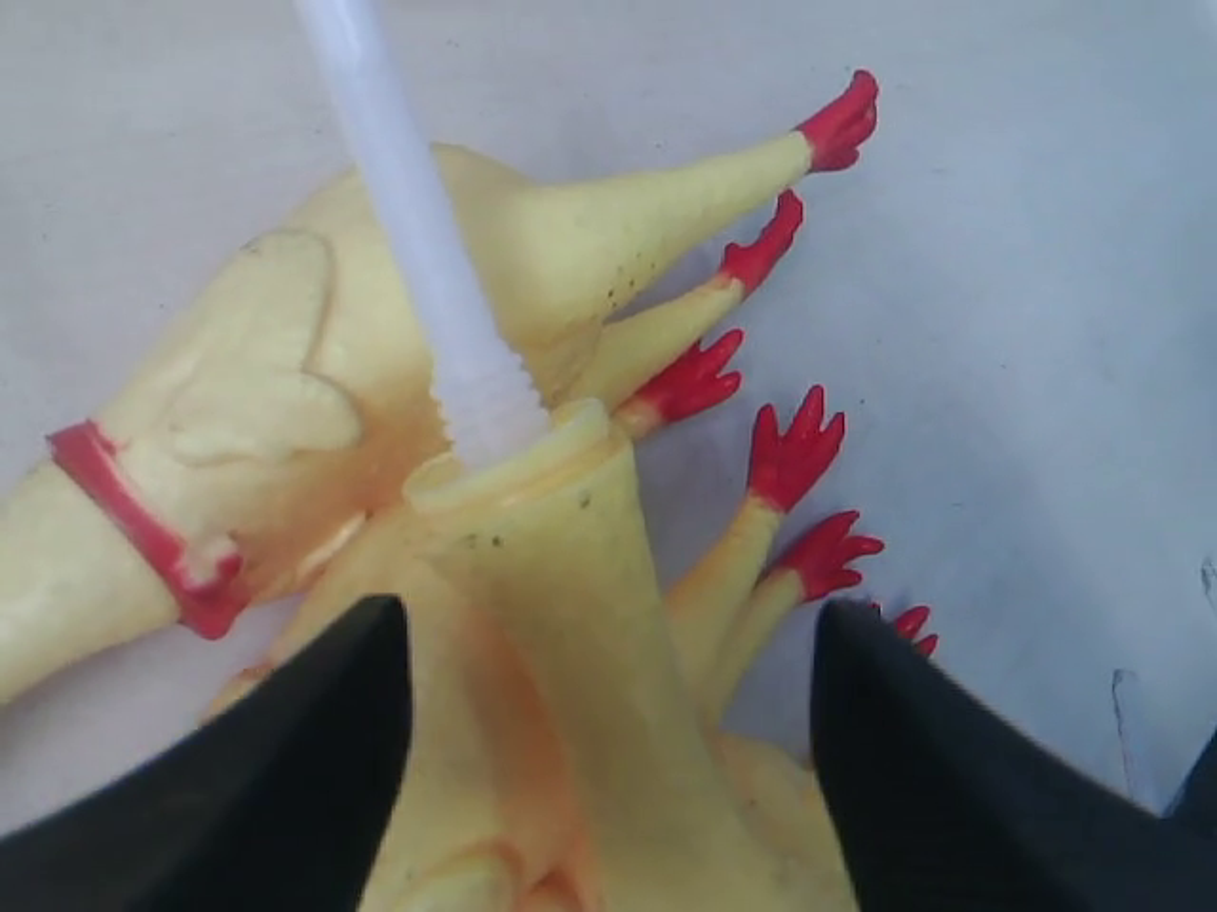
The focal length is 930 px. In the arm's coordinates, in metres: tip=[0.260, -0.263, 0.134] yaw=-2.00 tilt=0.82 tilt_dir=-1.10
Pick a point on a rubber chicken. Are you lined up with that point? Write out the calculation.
Rubber chicken: at (276, 418)
Going straight down, the gripper lands at: (415, 660)
Gap right in the picture ≈ -0.029 m
Gap up in the picture ≈ 0.042 m
Picture right, in the arm's axes = (cos(yaw), sin(yaw)) = (cos(-2.00), sin(-2.00)) = (-0.416, -0.909)
Picture up, in the arm's axes = (-sin(yaw), cos(yaw)) = (0.909, -0.416)
Move = gap right × picture right + gap up × picture up = -0.029 × (-0.416, -0.909) + 0.042 × (0.909, -0.416) = (0.050, 0.009) m
Target = tip + move = (0.260, -0.263) + (0.050, 0.009) = (0.310, -0.254) m
Distance to move = √(0.050² + 0.009²) = 0.051 m
Lined up (within 0.02 m)? 0.051 ≥ 0.02, so no
